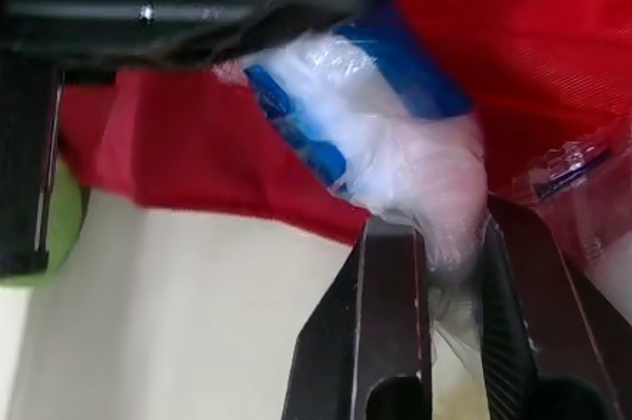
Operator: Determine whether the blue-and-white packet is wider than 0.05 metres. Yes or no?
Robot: No
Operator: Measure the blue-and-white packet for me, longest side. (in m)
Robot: 0.038 metres
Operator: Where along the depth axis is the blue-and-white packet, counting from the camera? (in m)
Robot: 0.080 metres
